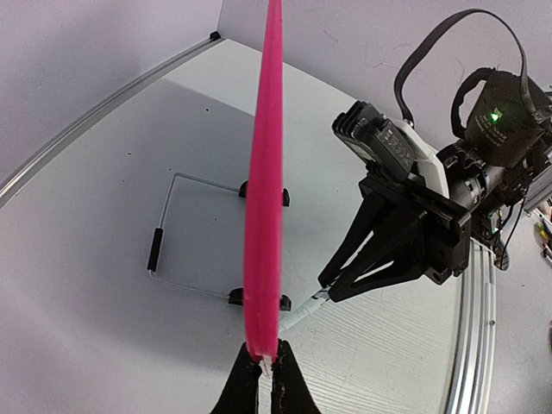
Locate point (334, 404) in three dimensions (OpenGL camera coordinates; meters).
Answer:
(0.079, -0.242, -0.289)

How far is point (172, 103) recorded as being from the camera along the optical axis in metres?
0.502

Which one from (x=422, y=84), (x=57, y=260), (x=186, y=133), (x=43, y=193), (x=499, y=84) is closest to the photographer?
(x=499, y=84)

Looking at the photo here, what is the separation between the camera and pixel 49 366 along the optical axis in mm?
227

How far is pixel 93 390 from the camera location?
23.2 centimetres

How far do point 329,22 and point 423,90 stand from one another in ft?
0.919

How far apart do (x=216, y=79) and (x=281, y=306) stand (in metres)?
0.469

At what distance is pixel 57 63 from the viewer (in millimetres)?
339

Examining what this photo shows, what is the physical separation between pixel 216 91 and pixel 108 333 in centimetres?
46.7

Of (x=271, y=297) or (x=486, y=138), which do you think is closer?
(x=271, y=297)

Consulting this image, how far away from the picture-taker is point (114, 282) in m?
0.307

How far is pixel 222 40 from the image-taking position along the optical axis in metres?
0.716

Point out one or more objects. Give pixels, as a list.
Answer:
- wire stand (155,249)
- marker (304,311)

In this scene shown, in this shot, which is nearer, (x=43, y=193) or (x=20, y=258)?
(x=20, y=258)

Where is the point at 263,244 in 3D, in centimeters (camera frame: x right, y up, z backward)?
(-0.1, -0.9, -5.9)

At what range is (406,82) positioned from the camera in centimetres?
62.4

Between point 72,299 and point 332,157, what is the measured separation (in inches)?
18.49

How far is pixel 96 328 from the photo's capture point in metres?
0.271
